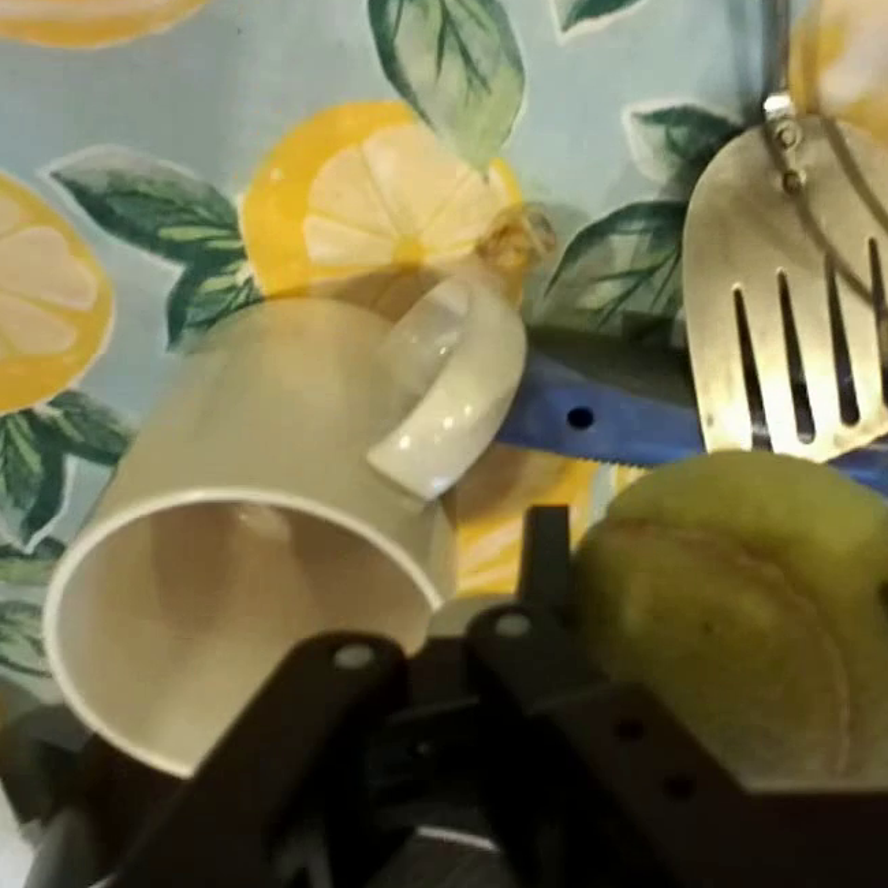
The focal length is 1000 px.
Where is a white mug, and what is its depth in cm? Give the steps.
Position in the image: (265, 390)
Edge pixels: (144, 762), (429, 290)
Size in pixels = √((429 − 144)² + (762 − 290)²) = 551 px
Actual size ≈ 12.8 cm
Distance = focal length × actual size / size in pixels = 1000 × 12.8 / 551 = 23.2 cm
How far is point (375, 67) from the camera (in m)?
0.241
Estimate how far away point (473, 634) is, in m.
0.121
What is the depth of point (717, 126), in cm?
25.3
